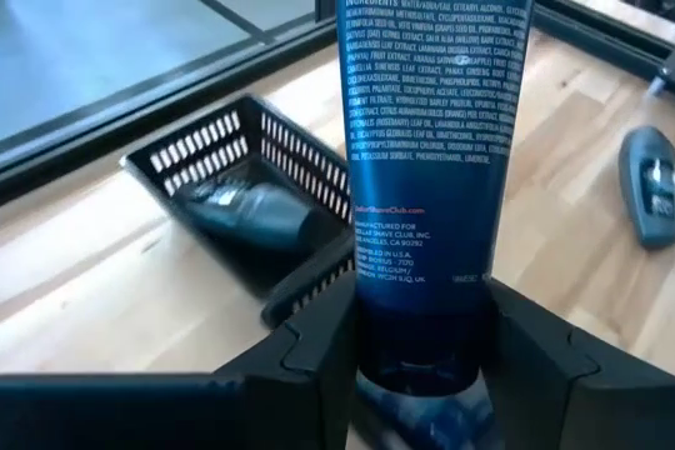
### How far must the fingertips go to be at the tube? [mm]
~64 mm.

